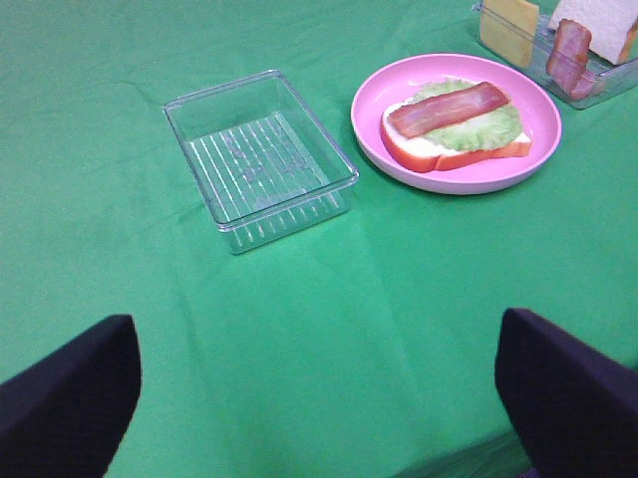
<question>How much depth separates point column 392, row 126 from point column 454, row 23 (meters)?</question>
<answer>That's about 0.178 metres.</answer>
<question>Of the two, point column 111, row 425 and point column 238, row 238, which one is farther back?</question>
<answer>I'd go with point column 238, row 238.</answer>
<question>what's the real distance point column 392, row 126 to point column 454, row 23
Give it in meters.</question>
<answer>That's roughly 0.273 metres.</answer>
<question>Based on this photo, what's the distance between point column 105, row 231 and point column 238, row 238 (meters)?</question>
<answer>My estimate is 0.137 metres.</answer>
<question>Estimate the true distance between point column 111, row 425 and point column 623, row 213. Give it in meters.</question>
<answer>The distance is about 0.480 metres.</answer>
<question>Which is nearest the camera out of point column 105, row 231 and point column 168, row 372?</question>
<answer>Point column 168, row 372 is closest.</answer>
